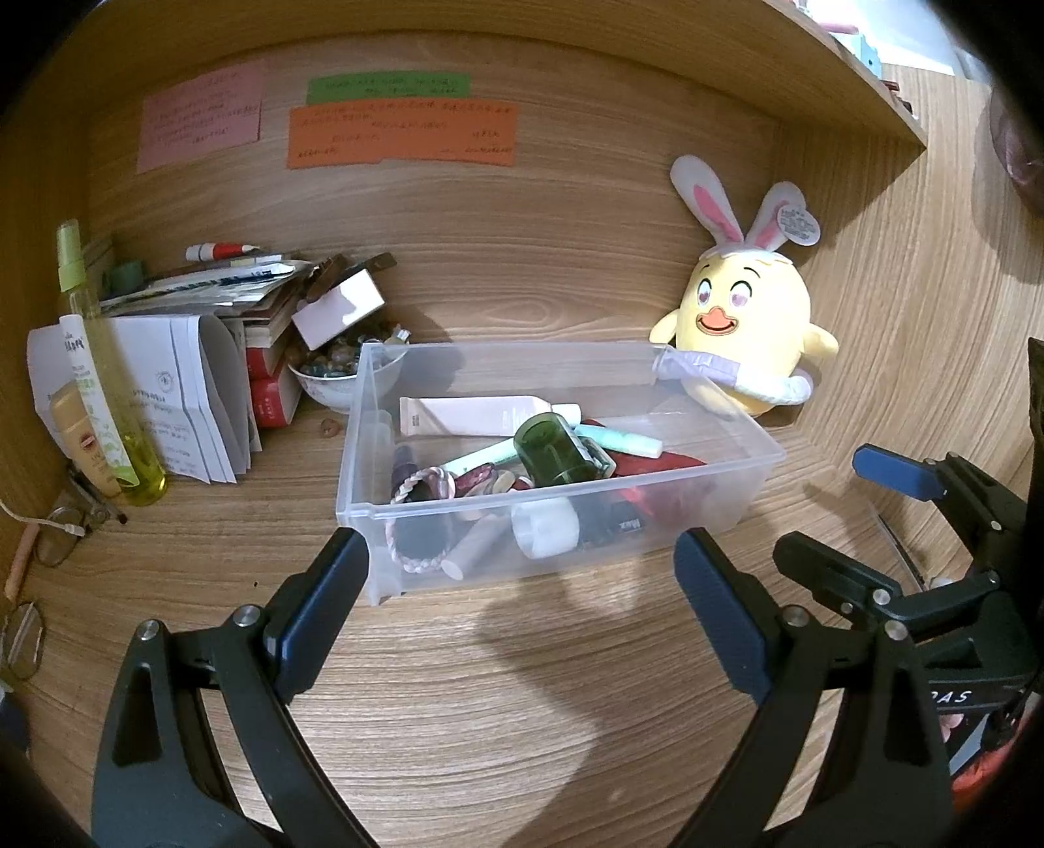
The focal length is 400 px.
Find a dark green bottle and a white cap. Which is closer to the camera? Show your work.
Dark green bottle: at (552, 454), depth ~ 24.7 cm
White cap: at (545, 528), depth ~ 18.9 cm
Compare the depths: 18.9 < 24.7
Closer: white cap
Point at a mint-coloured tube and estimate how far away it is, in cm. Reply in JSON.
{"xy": [628, 443], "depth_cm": 29.2}
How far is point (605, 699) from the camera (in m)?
0.159
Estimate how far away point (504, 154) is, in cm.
30.7
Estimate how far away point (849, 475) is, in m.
0.313
